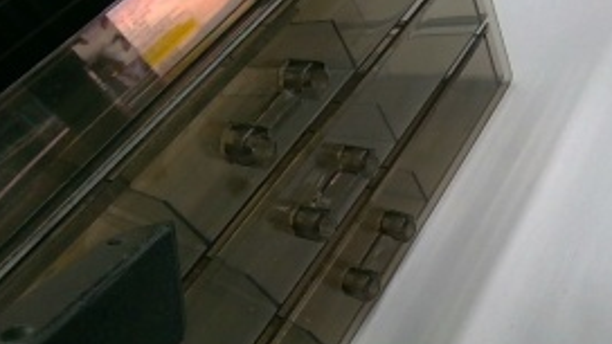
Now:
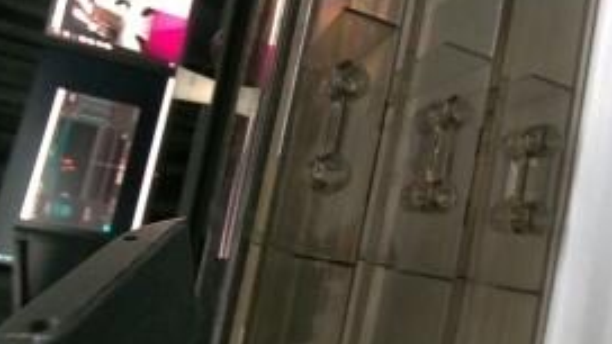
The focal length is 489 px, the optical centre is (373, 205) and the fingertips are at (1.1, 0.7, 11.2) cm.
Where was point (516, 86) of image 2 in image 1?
[397, 174]
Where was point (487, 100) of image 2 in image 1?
[377, 172]
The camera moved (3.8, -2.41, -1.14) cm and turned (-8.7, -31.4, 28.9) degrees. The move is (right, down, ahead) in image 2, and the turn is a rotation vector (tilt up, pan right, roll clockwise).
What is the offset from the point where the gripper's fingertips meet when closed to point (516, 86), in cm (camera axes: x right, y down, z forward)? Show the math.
In image 1: (397, 174)
Lens distortion: small
Without the rotation = (397, 174) rotated by (8.7, 31.4, -28.9) degrees = (650, -1)
Disparity in x = 650 − 516 = 134 px
Pixels from centre = 650 − 373 = 277 px
Depth = (focal length × move right − pixels from centre × move ahead) / disparity = (489 × 3.8 − 277 × (-1.14)) / 134 = (1858.2 − (-315.78)) / 134 = 2173.98 / 134 = 16.2 cm
Right of the camera = (x − centre x) × depth / focal length = (516 − 373) × 16.2 / 489 = 4.7 cm
Down from the camera = (y − centre y) × depth / focal length = (86 − 205) × 16.2 / 489 = -3.9 cm
Offset = (right, down, depth) − fingertips = (4.7, -3.9, 16.2) − (1.1, 0.7, 11.2) = (3.6, -4.6, 5.0) cm
Between the fingers? no
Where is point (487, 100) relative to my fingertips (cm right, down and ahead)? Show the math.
In image 1: (377, 172)
Lens distortion: small
Without the rotation = (377, 172) rotated by (8.7, 31.4, -28.9) degrees = (625, 12)
Disparity in x = 625 − 487 = 138 px
Pixels from centre = 625 − 373 = 252 px
Depth = (focal length × move right − pixels from centre × move ahead) / disparity = (489 × 3.8 − 252 × (-1.14)) / 138 = (1858.2 − (-287.28)) / 138 = 2145.48 / 138 = 15.5 cm
Right of the camera = (x − centre x) × depth / focal length = (487 − 373) × 15.5 / 489 = 3.6 cm
Down from the camera = (y − centre y) × depth / focal length = (100 − 205) × 15.5 / 489 = -3.3 cm
Offset = (right, down, depth) − fingertips = (3.6, -3.3, 15.5) − (1.1, 0.7, 11.2) = (2.5, -4.0, 4.3) cm
Between the fingers? no
